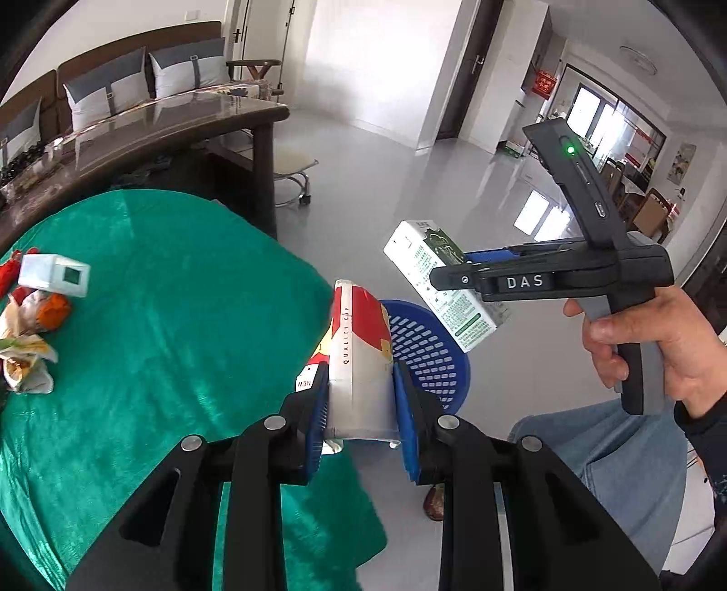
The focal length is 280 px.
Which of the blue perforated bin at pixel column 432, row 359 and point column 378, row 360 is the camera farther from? The blue perforated bin at pixel column 432, row 359
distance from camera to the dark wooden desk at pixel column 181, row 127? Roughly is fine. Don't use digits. Forty-one centimetres
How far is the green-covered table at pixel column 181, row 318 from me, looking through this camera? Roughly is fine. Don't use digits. Nineteen centimetres
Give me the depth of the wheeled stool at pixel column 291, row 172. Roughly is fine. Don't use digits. Eighty-seven centimetres
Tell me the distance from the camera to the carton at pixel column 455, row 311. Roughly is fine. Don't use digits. Twenty-one centimetres
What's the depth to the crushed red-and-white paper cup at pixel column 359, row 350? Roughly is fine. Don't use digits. Eleven centimetres
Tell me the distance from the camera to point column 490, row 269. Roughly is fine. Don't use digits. Fifteen centimetres
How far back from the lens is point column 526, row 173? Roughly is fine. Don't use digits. Two hundred seventy-four centimetres
